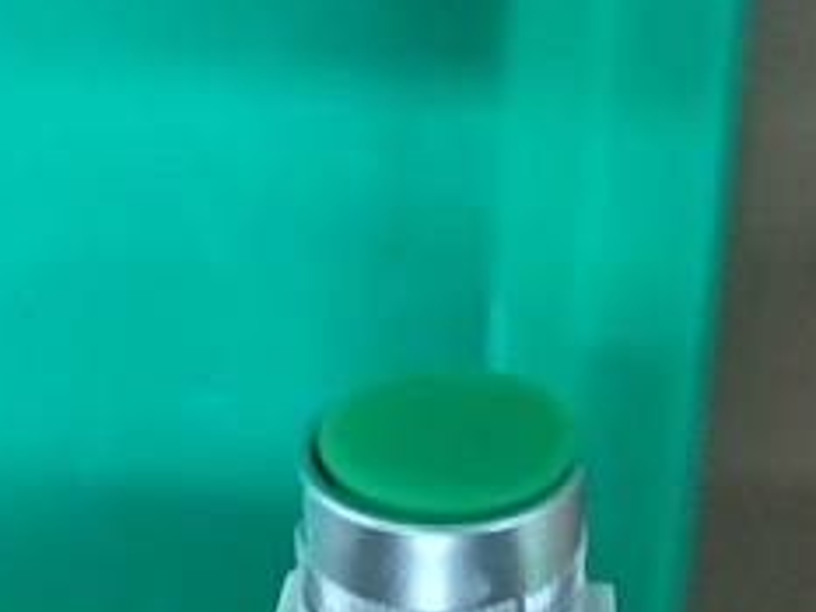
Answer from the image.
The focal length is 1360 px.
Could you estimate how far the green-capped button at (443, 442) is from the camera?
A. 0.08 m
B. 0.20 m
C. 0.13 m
C. 0.13 m
